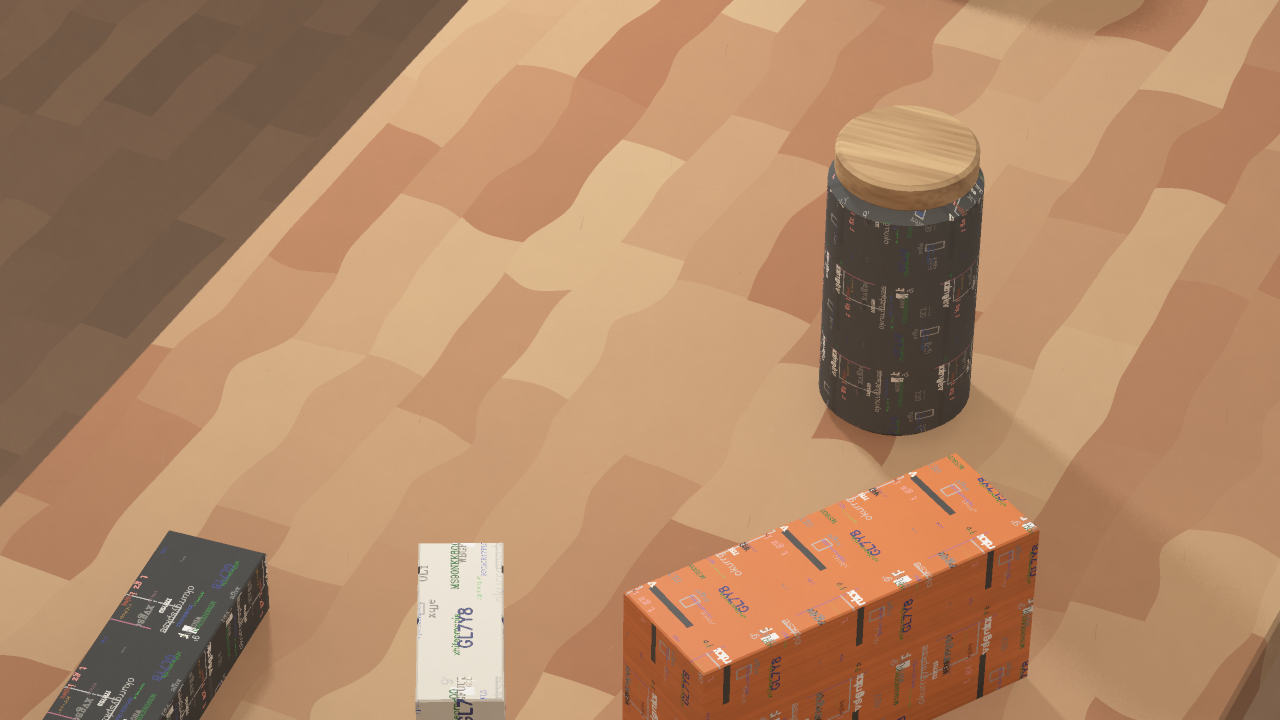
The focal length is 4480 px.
What width must the gripper clear to close on the jar, in meters?
Probably around 0.07 meters.
how long is the thing, the jar
Measure in meters.
Somewhere around 0.16 meters.
Distance of the jar from the lens, in meters?
Approximately 2.11 meters.
